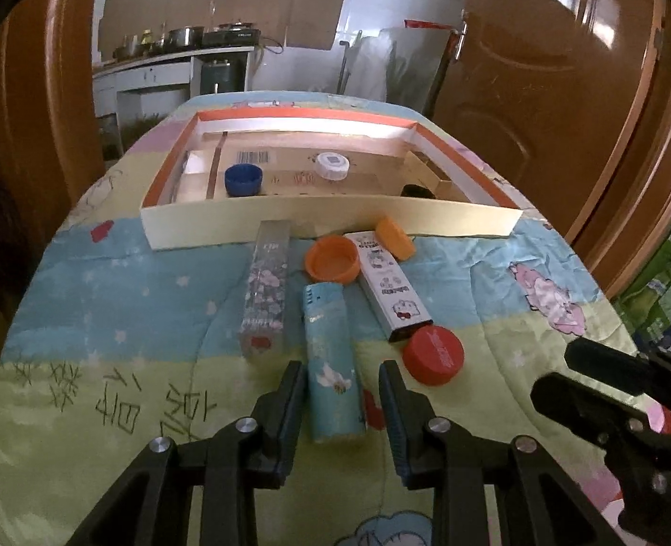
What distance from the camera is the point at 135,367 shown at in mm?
108

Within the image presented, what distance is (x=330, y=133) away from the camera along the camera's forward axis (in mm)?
348

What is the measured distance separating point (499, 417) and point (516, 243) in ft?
0.592

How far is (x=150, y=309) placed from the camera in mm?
132

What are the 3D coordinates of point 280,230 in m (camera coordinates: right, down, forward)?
(-0.032, -0.025, 0.168)

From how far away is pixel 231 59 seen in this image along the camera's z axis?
50.43 inches

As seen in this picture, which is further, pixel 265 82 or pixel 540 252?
pixel 265 82

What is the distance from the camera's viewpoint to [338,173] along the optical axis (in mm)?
244

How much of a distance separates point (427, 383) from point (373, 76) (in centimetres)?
153.5

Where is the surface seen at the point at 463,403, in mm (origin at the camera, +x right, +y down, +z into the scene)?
(63, 63, 123)

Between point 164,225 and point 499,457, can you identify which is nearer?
point 499,457

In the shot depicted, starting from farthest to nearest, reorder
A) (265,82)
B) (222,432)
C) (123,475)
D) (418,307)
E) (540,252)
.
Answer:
(265,82) → (540,252) → (418,307) → (222,432) → (123,475)

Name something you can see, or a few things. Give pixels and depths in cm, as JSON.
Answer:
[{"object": "quilted bed", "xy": [109, 294], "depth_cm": 13.2}, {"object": "cardboard tray", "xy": [328, 227], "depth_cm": 18.8}, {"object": "blue lighter", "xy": [330, 361], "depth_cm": 12.1}]

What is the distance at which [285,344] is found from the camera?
13.4 cm

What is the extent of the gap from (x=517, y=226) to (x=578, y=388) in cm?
24.0

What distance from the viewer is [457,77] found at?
0.869 meters

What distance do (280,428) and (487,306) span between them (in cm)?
15.3

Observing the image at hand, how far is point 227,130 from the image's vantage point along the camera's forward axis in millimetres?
317
